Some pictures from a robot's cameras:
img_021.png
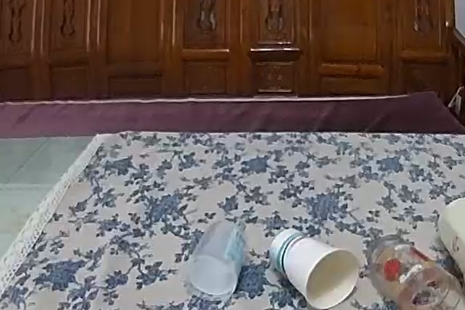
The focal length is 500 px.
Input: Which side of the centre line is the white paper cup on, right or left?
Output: right
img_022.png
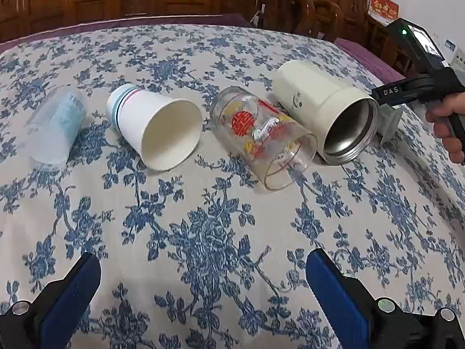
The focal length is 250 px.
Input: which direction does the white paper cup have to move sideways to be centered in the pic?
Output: right
